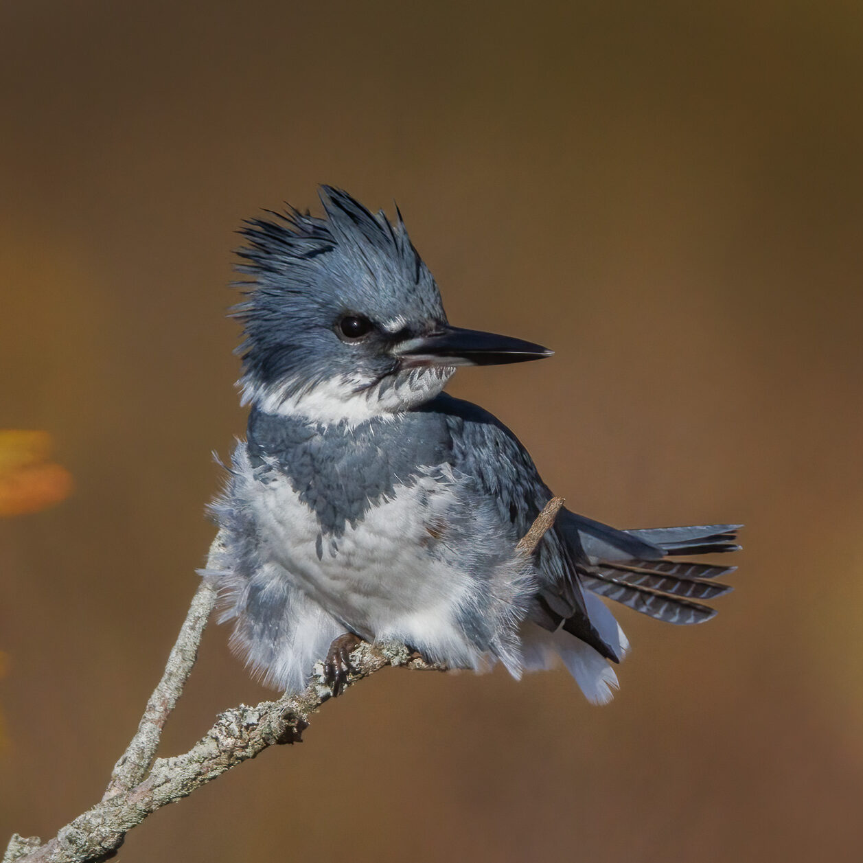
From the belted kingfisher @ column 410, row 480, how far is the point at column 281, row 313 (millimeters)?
71 millimeters.
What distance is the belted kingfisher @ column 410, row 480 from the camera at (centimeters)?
50.5 centimeters.
